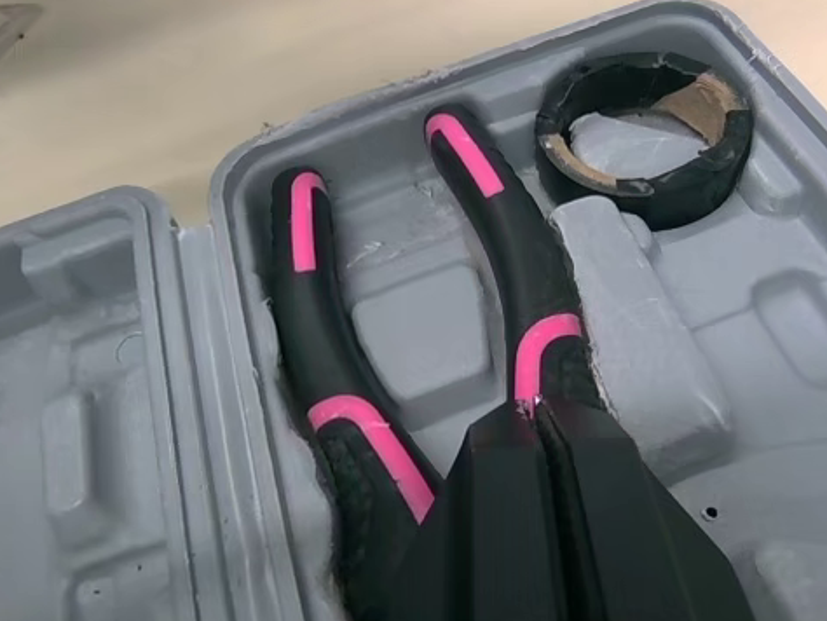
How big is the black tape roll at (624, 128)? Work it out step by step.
True size ≈ 4.4 cm
Edges: (543, 101), (742, 167)
Apparent size = √((742 - 543)² + (167 - 101)²) = 210 px
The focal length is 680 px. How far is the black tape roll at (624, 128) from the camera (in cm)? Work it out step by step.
Distance = focal length · true size / apparent size = 680 · 4.4 / 210 = 14.2 cm
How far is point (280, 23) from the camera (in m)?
0.21
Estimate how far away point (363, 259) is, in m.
0.14
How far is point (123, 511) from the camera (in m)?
0.12
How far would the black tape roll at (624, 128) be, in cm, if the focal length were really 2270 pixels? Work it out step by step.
Distance = focal length · true size / apparent size = 2270 · 4.4 / 210 = 47.6 cm
